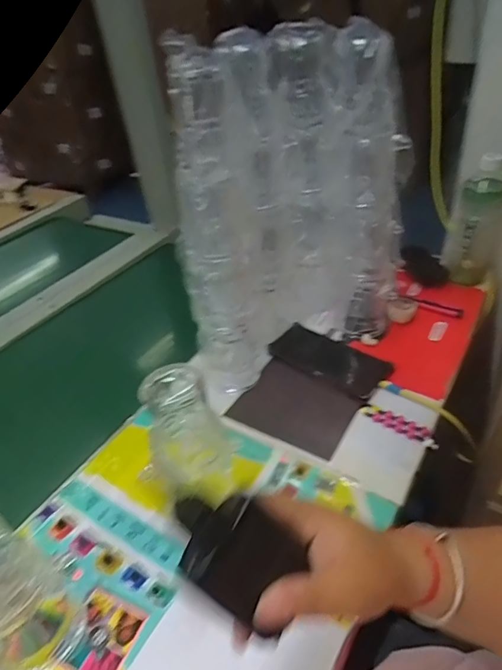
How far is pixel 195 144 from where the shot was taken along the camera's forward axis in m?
0.421

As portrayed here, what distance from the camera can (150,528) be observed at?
470mm

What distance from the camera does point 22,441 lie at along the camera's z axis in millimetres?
886

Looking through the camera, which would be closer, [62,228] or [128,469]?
[128,469]

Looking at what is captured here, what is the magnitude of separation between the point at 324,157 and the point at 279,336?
0.841 feet

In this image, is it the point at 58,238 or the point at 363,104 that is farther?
the point at 58,238

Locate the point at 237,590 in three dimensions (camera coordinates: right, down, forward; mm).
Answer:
(-7, 132, 237)

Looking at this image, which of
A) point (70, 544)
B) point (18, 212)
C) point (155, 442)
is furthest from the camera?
point (18, 212)

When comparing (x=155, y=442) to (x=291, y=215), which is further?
(x=291, y=215)

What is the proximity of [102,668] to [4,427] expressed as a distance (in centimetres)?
61.6

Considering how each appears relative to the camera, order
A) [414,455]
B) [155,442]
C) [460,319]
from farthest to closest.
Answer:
[460,319]
[414,455]
[155,442]

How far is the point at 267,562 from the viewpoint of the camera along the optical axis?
0.249 metres

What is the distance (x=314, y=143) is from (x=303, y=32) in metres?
0.118

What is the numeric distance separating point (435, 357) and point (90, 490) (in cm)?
48.3

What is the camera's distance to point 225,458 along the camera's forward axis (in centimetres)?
43.7

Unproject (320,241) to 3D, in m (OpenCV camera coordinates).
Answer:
(0.098, -0.131, 0.642)

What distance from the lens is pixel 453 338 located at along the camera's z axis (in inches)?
26.95

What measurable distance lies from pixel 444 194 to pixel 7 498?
0.987 m

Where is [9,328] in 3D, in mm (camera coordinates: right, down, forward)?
(-451, -12, 851)

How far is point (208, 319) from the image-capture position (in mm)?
533

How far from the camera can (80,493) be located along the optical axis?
506mm

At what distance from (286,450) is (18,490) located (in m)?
0.630

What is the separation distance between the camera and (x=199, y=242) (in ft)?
1.572
